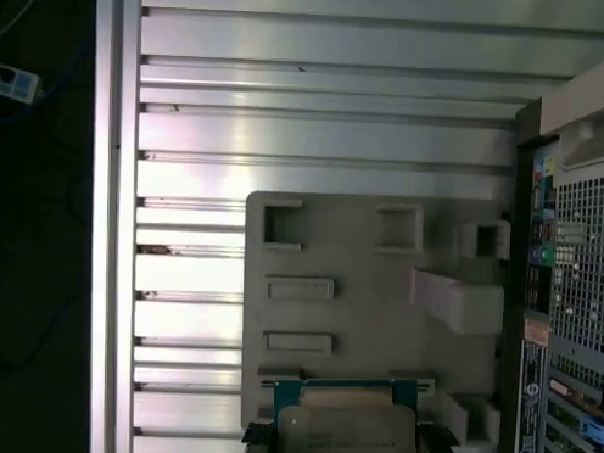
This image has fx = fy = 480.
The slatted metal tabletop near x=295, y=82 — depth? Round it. 41 cm, roughly.
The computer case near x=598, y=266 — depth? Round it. 30 cm, roughly.
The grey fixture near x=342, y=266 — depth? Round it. 40 cm, roughly.
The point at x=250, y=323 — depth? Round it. 40 cm, roughly.
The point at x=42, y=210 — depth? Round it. 122 cm, roughly.
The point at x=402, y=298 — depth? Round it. 40 cm, roughly.
